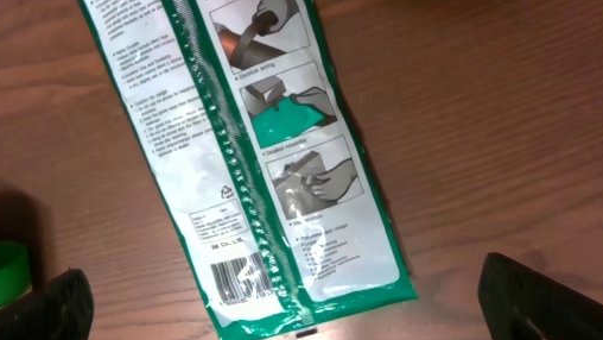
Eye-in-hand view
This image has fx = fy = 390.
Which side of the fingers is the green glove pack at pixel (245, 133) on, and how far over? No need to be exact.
left: 2 centimetres
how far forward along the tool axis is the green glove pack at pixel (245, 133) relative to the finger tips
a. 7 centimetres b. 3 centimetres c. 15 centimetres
c.
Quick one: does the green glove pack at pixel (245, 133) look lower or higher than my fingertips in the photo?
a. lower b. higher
b.
